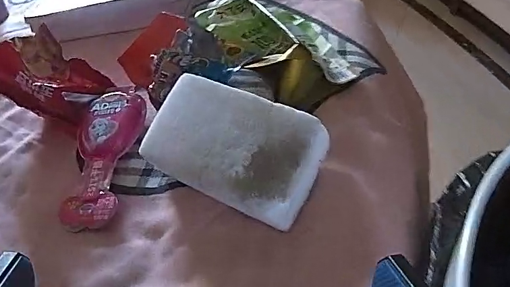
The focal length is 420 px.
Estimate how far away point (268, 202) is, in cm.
16.6
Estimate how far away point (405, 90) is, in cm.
24.0
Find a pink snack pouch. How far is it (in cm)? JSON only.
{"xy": [115, 119], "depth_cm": 24.1}
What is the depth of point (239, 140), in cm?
17.7
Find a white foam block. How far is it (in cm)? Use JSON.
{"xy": [253, 152], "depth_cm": 17.3}
